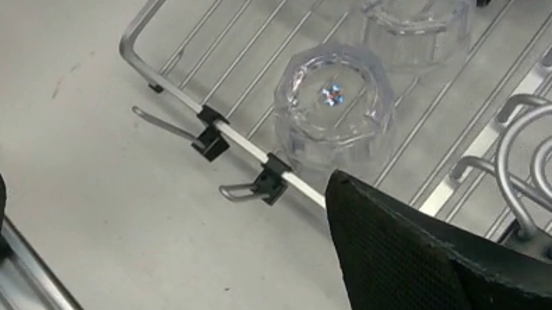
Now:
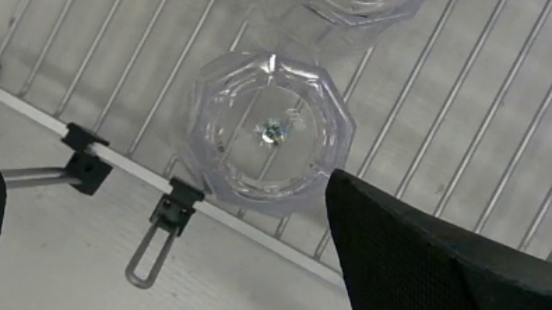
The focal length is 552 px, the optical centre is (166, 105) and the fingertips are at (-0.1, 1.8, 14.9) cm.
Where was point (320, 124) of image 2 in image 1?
[371, 91]
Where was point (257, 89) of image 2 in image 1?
[327, 66]
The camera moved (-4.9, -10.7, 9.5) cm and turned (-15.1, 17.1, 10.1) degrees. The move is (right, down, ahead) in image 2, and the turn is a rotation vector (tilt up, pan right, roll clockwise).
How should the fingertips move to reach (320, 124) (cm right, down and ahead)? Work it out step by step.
Match in image 1: (371, 91)
Lens distortion: small
Corrected for the turn = (371, 91) rotated by (15.1, -17.1, -10.1) degrees = (185, -75)
Shift in y = -75 - 124 = -199 px
Pixels from centre = -75 - 105 = -180 px
Depth = (focal length * move down - pixels from centre * move ahead) / shift = (552 * (-10.7) - (-180) * 9.5) / (-199) = (-5906.4 - (-1710)) / (-199) = -4196.4 / (-199) = 21.1 cm
Right of the camera = (x - centre x) * depth / focal length = (320 - 166) * 21.1 / 552 = 5.9 cm
Down from the camera = (y - centre y) * depth / focal length = (124 - 105) * 21.1 / 552 = 0.7 cm
From the fingertips = (right, down, depth) - fingertips = (5.9, 0.7, 21.1) - (-0.1, 1.8, 14.9) = (6.0, -1.1, 6.2) cm
Between the fingers? no
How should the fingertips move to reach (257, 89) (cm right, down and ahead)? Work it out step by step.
Match in image 1: (327, 66)
Lens distortion: small
Corrected for the turn = (327, 66) rotated by (15.1, -17.1, -10.1) degrees = (140, -97)
Shift in y = -97 - 89 = -186 px
Pixels from centre = -97 - 105 = -202 px
Depth = (focal length * move down - pixels from centre * move ahead) / shift = (552 * (-10.7) - (-202) * 9.5) / (-186) = (-5906.4 - (-1919)) / (-186) = -3987.4 / (-186) = 21.4 cm
Right of the camera = (x - centre x) * depth / focal length = (257 - 166) * 21.4 / 552 = 3.5 cm
Down from the camera = (y - centre y) * depth / focal length = (89 - 105) * 21.4 / 552 = -0.6 cm
From the fingertips = (right, down, depth) - fingertips = (3.5, -0.6, 21.4) - (-0.1, 1.8, 14.9) = (3.6, -2.4, 6.5) cm
Between the fingers? no
